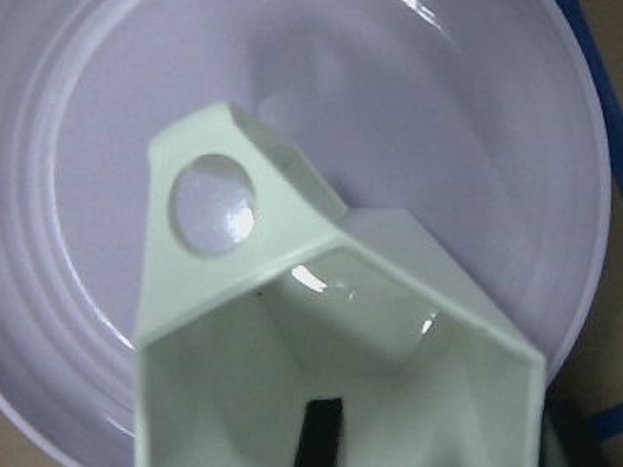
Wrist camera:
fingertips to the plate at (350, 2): Left by 2.4 centimetres, up by 9.6 centimetres, forward by 8.8 centimetres
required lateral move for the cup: Left
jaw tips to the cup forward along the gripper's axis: 6.4 centimetres
